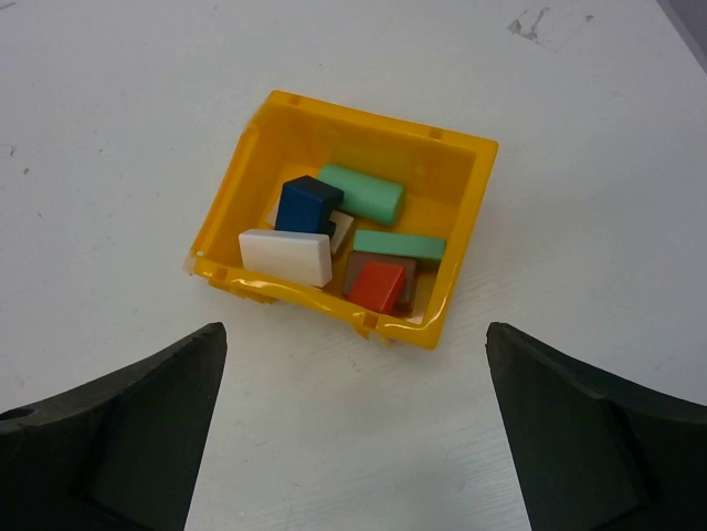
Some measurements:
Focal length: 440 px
If the gripper stays where it is, which is closer to its fingertips, the rounded green block located at (362, 190) or the blue block located at (307, 205)?
The blue block.
Take the flat green block located at (398, 243) as the reference point: in the frame, is the yellow bin located at (365, 122) up or down from it?
Up.
Does the white block located at (287, 257) appear to the left of the jaws? True or false?
True.
In the frame, is the red block located at (379, 285) left or right of the gripper jaws?
Right.
Say right or left: where are the gripper jaws relative to the flat green block located at (398, 243) in the photo?
Left.
where is the yellow bin located at (365, 122) relative to the brown block located at (356, 268) in camera left/right, up/down, forward/back terms? A rough figure will do.
Right 1 centimetre, then up 8 centimetres, then back 2 centimetres.
